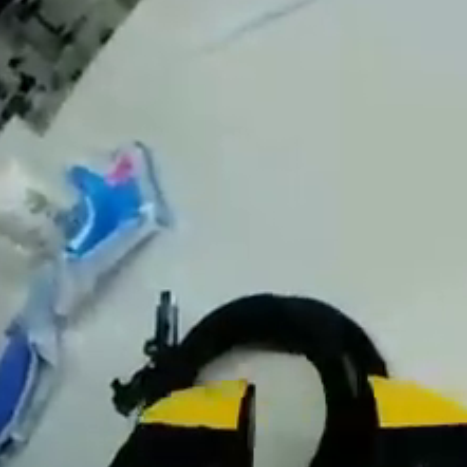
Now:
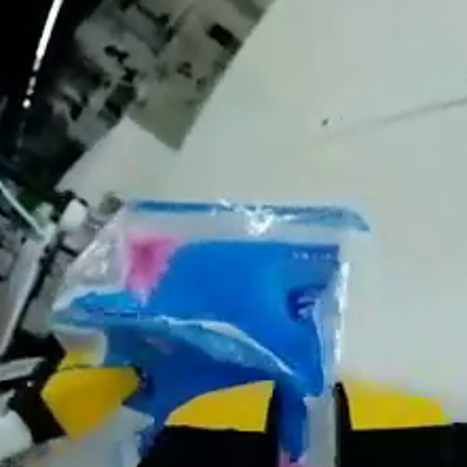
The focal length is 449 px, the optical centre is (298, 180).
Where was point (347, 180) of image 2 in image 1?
[190, 94]
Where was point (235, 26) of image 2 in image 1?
hidden
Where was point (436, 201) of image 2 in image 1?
[273, 84]
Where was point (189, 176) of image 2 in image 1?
[55, 143]
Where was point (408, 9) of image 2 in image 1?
out of view
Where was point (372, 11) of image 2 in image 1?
out of view
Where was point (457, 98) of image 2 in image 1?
out of view
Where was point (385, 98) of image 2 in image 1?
[238, 20]
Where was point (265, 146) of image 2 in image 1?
[123, 94]
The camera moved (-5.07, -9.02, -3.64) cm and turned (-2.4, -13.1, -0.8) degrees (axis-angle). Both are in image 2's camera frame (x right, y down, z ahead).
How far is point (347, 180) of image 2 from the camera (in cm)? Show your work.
Same point in image 1: (190, 94)
Lens distortion: small
With the camera's turn undone = (190, 94) rotated by (2.4, 13.1, 0.8) degrees = (296, 76)
Shift in y = 76 - 180 = -104 px
Pixels from centre = 76 - 180 = -104 px
Depth = (focal length * move down - pixels from centre * move ahead) / shift = (449 * (-9.02) - (-104) * (-3.64)) / (-104) = (-4049.98 - 378.56) / (-104) = -4428.54 / (-104) = 42.6 cm
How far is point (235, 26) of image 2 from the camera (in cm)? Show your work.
Same point in image 1: hidden, so can't triangulate
Depth: about 451.0 cm
